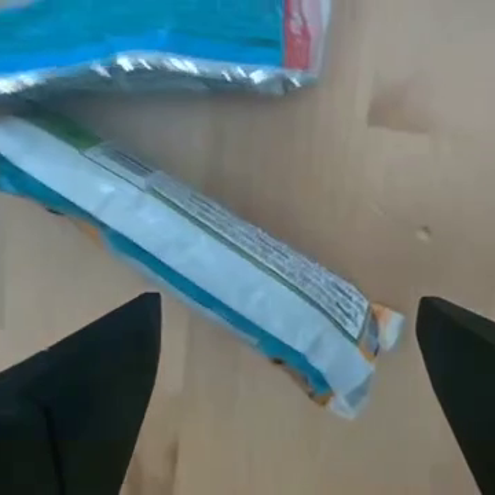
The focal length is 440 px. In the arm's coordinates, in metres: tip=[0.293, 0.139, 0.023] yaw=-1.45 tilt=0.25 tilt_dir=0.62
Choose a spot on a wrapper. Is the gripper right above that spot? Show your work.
Wrapper: pixel (289, 307)
Where the gripper would land: (298, 312)
Gap right in the picture ≈ -0.002 m
Gap up in the picture ≈ 0.001 m
Picture right, in the arm's axes = (cos(yaw), sin(yaw)) = (cos(-1.45), sin(-1.45)) = (0.121, -0.993)
Picture up, in the arm's axes = (-sin(yaw), cos(yaw)) = (0.993, 0.121)
Move = gap right * picture right + gap up * picture up = -0.002 * (0.121, -0.993) + 0.001 * (0.993, 0.121) = (0.001, 0.002) m
New position = tip + move = (0.293, 0.139) + (0.001, 0.002) = (0.294, 0.141) m
Length of the move = sqrt(0.001^2 + 0.002^2) = 0.002 m
Lined up (within 0.02 m)? 0.002 < 0.02, so yes
